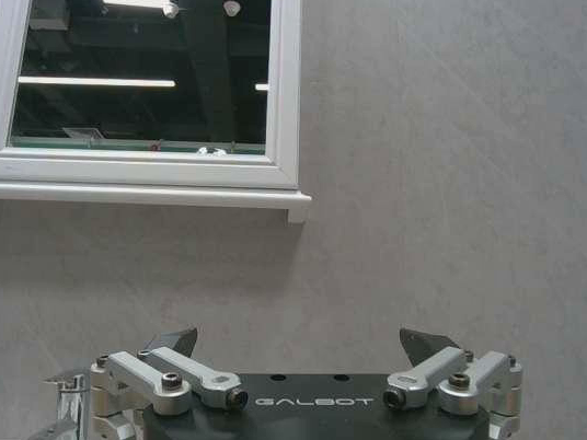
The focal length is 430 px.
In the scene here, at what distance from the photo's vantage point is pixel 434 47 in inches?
32.09

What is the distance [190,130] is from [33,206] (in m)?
0.310

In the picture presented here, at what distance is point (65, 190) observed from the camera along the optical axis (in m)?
0.592

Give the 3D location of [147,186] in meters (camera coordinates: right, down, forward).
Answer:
(-0.213, -0.048, 0.617)

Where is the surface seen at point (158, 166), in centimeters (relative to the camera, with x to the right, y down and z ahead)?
(-19.6, -7.7, 61.5)

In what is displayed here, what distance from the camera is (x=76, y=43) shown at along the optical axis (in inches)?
26.36

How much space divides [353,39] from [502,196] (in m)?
0.392

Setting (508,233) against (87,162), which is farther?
(508,233)

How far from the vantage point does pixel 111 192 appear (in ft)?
1.958

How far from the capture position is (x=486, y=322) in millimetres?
705

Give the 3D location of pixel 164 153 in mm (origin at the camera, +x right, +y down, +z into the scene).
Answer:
(-189, -97, 625)

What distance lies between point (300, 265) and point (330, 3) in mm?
504

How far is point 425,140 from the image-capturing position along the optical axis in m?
0.772

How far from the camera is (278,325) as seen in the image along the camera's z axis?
26.88 inches

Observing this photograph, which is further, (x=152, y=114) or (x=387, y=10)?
(x=387, y=10)

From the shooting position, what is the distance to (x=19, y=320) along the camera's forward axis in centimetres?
66.3

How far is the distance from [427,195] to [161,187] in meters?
0.444

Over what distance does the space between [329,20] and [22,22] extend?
0.520 meters

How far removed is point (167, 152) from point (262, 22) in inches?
10.44

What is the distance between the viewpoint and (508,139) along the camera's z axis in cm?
78.0

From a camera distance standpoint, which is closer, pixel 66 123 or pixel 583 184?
pixel 66 123
